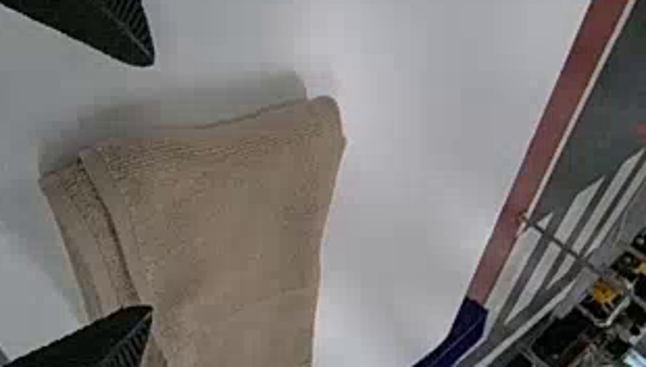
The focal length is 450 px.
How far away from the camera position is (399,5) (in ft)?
1.03

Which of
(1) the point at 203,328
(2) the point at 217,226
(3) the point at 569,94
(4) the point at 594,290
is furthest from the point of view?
(4) the point at 594,290

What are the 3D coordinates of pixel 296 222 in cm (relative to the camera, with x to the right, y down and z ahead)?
(-2.0, 3.0, 35.2)

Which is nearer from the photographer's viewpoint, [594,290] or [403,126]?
[403,126]

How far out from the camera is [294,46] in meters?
0.28

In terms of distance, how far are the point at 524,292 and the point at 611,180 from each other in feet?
4.98

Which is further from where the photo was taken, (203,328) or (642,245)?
(642,245)

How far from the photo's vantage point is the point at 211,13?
0.24 m

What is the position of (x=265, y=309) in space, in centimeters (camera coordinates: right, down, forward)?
(-5.0, 11.2, 40.0)

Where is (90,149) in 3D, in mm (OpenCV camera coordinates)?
(-121, -18, 238)

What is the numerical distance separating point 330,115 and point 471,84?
0.609ft

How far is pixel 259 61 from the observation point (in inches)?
10.72

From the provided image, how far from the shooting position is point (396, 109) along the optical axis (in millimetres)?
381

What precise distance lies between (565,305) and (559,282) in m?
1.67

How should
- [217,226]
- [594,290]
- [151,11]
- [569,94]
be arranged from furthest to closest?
[594,290]
[569,94]
[217,226]
[151,11]

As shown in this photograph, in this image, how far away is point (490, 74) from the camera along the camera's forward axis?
438mm

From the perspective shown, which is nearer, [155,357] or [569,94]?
[155,357]

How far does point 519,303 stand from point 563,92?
3259mm

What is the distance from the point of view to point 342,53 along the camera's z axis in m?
0.31

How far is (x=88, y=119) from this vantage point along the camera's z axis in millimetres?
232

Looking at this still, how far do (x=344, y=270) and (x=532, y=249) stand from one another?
13.887 feet

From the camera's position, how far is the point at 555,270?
5342 millimetres

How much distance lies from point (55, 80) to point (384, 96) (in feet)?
0.75
